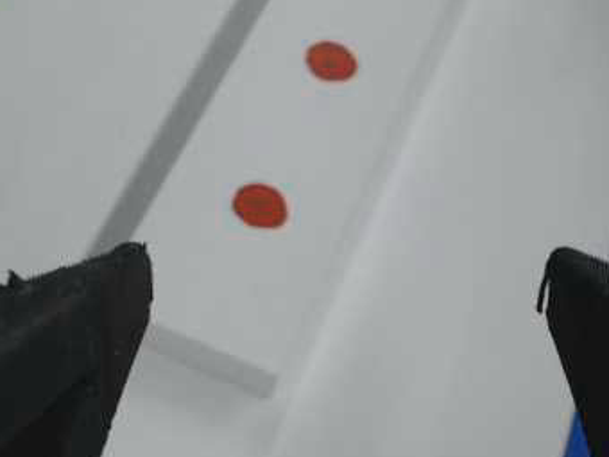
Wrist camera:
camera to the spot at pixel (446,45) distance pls About 407 millimeters from the camera.
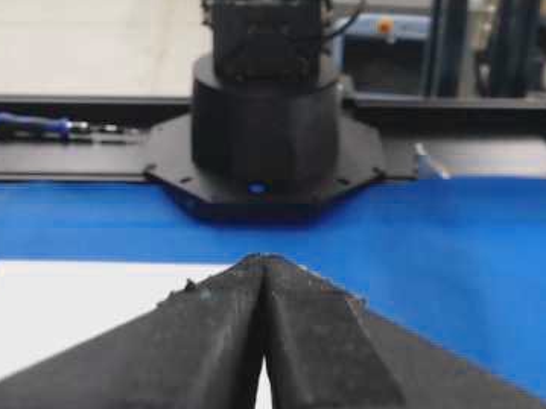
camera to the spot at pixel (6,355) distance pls About 130 millimeters from the camera.
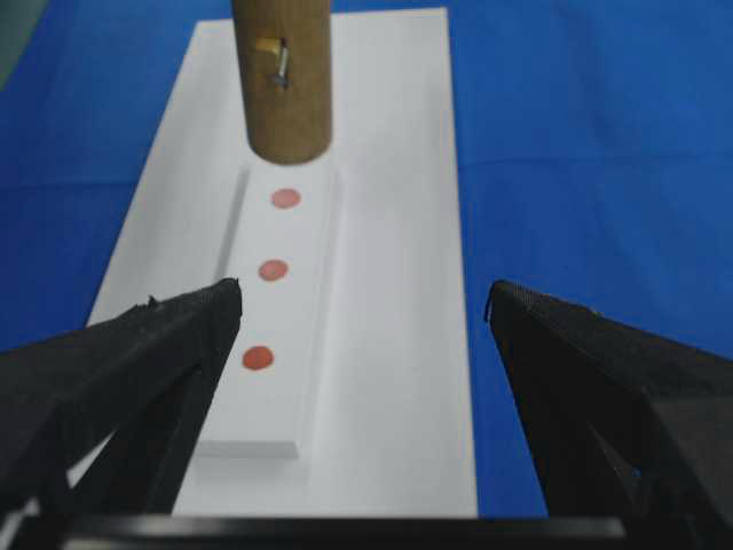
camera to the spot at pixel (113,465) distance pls About 129 millimeters from the camera.
